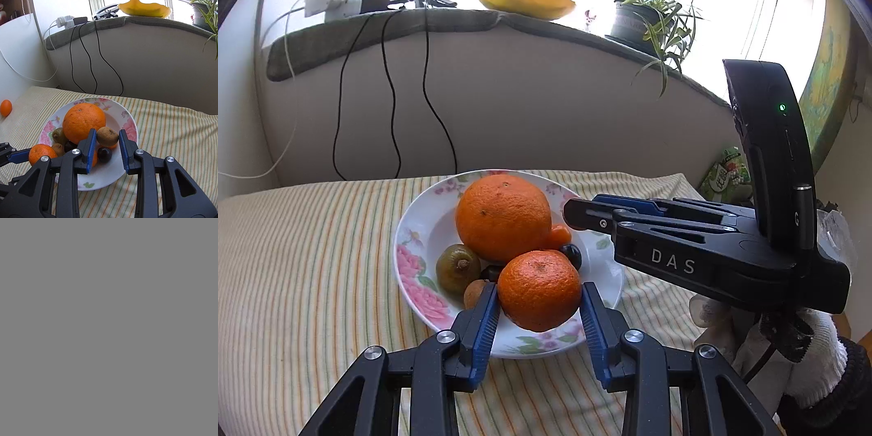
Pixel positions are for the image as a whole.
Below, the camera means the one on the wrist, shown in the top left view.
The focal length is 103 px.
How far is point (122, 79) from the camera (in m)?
0.402
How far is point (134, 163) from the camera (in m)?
0.068
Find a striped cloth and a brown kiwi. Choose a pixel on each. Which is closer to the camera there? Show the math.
Striped cloth: pixel (173, 134), depth ≈ 15.6 cm
Brown kiwi: pixel (108, 136), depth ≈ 11.3 cm
Compare the depths: 11.3 < 15.6
Closer: brown kiwi
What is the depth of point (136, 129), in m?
0.147
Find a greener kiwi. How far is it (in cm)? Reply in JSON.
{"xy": [58, 136], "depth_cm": 15.5}
